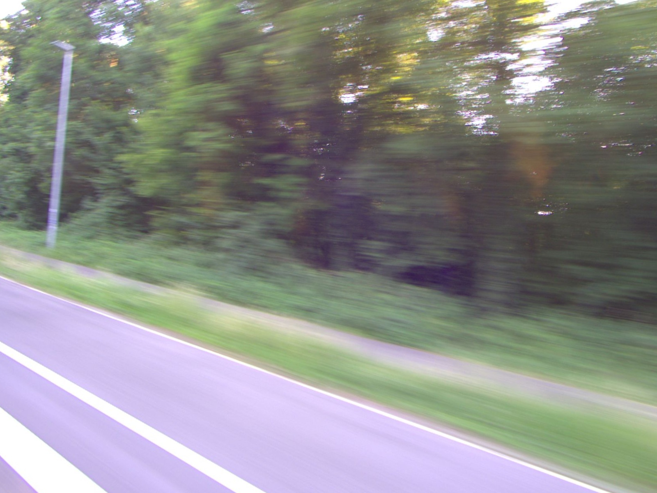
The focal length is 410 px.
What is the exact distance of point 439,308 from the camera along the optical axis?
9881 mm

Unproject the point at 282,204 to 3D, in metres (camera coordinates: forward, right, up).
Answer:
(14.15, -1.56, 1.37)

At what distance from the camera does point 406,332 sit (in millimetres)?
8376

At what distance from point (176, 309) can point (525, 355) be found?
6803mm

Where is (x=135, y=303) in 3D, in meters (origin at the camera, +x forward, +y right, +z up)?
(8.31, -3.81, -1.10)

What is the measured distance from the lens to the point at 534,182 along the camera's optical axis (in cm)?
1095

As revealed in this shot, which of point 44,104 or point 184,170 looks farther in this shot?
point 44,104

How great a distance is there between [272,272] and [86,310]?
211 inches

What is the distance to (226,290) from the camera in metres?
11.3

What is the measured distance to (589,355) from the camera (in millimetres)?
7221

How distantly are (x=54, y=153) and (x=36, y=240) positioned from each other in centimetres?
395

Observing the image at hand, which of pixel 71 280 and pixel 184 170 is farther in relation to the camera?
pixel 184 170

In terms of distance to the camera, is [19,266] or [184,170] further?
[184,170]

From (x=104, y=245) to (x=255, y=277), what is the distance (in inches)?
340

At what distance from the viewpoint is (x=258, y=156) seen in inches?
620

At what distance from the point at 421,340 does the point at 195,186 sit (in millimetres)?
9460

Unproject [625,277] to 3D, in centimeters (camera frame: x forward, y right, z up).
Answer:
(850, 656, -66)

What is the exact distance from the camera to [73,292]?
8877 mm

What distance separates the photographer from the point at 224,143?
41.3 feet

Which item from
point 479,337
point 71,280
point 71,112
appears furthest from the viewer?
point 71,112

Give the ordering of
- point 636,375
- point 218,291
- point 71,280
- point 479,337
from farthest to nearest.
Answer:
point 218,291, point 71,280, point 479,337, point 636,375

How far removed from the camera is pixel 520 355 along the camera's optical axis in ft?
25.2

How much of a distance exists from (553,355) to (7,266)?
44.9 feet
